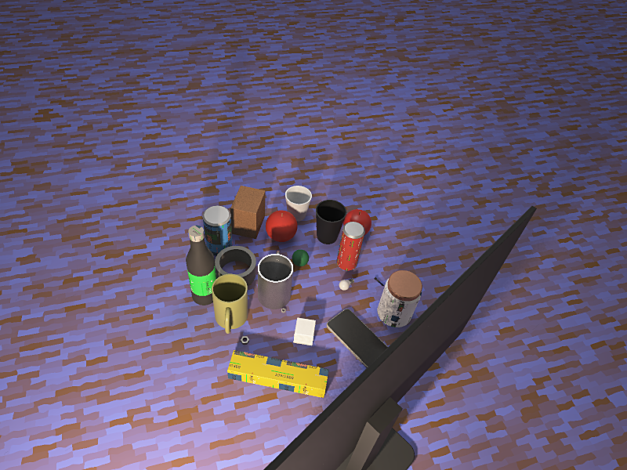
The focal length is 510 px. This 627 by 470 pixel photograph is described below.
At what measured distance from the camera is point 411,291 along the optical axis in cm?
110.4

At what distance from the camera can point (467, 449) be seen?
1017 mm

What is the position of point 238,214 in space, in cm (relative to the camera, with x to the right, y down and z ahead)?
(-18.6, -5.2, 126.4)

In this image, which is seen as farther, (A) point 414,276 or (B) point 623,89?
(B) point 623,89

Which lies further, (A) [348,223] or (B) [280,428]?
(A) [348,223]

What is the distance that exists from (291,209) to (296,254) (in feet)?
0.470

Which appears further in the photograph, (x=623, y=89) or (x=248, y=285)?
(x=623, y=89)

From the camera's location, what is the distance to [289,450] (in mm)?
493

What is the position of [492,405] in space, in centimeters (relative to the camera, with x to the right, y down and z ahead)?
(38.2, 36.3, 108.2)

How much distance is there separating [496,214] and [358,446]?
876mm

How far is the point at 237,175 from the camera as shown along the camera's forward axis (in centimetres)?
147.2

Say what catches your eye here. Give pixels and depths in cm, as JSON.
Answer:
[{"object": "cube", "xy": [304, 331], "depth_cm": 111.1}, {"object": "cup", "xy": [298, 197], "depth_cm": 138.0}, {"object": "mug", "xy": [274, 272], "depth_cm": 120.6}, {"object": "bottle", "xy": [200, 267], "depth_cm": 107.4}]

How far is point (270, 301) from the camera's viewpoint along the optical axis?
116.7 centimetres

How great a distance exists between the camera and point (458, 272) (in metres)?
1.308

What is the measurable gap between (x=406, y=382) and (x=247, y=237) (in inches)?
24.87

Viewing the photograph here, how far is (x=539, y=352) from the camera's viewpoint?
1175mm

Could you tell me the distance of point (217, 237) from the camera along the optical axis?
1218mm

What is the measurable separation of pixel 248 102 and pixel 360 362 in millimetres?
990
